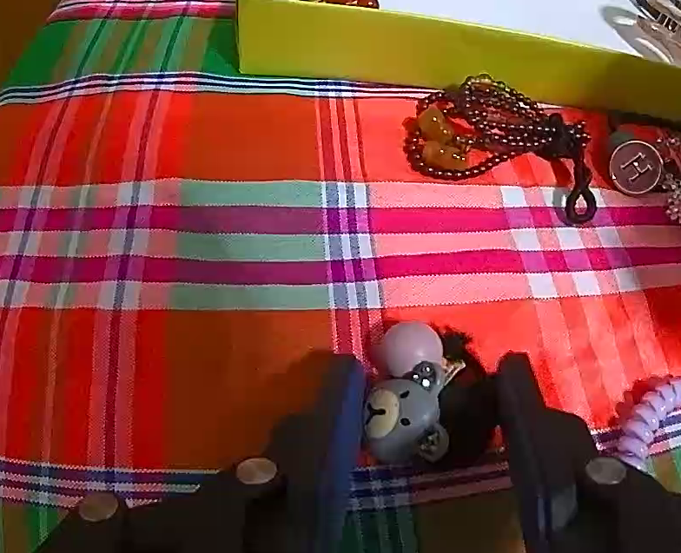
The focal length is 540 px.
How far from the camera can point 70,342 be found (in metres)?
0.131

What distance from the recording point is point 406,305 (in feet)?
0.473

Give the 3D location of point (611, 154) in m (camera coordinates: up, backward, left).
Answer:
(0.044, -0.174, -0.098)

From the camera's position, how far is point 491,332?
14.1 centimetres

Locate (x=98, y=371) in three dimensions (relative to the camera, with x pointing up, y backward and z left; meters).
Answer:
(-0.025, -0.127, 0.063)

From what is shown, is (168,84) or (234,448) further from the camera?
(168,84)

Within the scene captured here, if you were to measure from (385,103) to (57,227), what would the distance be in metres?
0.119

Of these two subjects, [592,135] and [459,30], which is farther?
[592,135]

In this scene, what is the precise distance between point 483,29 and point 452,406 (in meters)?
0.124

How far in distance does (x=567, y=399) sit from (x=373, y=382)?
53 mm

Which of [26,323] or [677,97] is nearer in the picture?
[26,323]

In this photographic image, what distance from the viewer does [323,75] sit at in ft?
0.613

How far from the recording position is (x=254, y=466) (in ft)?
0.278

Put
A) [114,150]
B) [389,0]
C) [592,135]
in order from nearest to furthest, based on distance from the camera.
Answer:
[114,150] → [592,135] → [389,0]

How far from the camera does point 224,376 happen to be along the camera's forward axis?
0.130 metres

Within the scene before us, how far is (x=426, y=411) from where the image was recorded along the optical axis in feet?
0.381

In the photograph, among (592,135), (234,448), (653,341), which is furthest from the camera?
(592,135)

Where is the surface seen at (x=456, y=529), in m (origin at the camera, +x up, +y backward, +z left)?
(-0.061, -0.115, -0.025)

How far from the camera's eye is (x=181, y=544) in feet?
0.242

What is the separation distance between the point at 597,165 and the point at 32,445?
0.665ft

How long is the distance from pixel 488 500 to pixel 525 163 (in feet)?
0.375

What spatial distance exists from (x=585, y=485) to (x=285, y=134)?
138mm

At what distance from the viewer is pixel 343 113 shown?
180 mm
